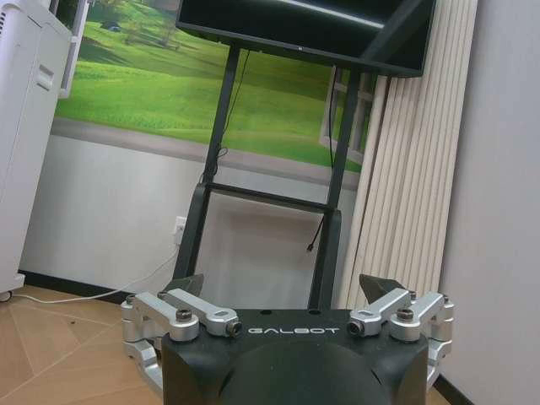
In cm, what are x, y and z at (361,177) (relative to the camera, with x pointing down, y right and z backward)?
(-10.7, 39.0, -132.4)

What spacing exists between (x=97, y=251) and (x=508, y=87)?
172.8 cm

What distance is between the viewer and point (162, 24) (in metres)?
1.497

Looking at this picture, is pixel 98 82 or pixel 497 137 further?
pixel 98 82

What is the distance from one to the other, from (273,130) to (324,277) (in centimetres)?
68.0

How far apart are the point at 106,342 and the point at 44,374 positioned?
239 mm

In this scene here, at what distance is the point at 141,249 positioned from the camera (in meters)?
1.454

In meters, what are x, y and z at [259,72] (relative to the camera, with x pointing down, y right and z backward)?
(-0.593, -0.023, -1.475)

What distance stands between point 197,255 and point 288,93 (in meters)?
0.809

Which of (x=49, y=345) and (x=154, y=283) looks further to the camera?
(x=154, y=283)

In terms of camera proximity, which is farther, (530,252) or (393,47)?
(393,47)

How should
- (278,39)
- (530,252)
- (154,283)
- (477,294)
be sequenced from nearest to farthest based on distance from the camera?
(530,252), (477,294), (278,39), (154,283)

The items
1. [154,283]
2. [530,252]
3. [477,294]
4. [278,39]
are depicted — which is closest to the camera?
[530,252]

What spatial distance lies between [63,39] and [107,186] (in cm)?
59.5

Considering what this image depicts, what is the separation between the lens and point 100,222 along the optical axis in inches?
57.60

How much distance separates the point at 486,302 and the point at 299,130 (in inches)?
37.39

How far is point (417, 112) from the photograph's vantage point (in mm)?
1310

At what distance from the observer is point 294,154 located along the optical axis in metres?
1.459

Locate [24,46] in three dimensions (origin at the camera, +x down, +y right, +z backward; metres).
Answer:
(-0.500, -0.763, -1.039)

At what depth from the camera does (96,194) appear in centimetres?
146.9

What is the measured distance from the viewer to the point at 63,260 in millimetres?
1458

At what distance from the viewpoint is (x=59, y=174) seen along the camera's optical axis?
4.841ft

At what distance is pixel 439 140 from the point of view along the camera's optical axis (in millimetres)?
1294
